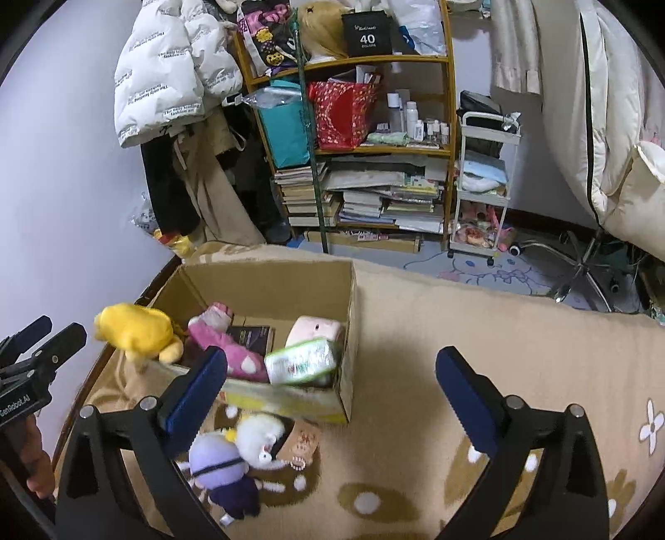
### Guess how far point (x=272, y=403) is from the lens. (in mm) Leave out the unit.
215

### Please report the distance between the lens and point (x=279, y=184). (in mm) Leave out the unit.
965

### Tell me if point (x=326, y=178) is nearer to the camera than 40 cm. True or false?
False.

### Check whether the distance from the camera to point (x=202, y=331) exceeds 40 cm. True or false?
False.

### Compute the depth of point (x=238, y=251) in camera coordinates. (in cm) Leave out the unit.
52.9

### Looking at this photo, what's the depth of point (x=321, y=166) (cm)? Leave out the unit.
88.6

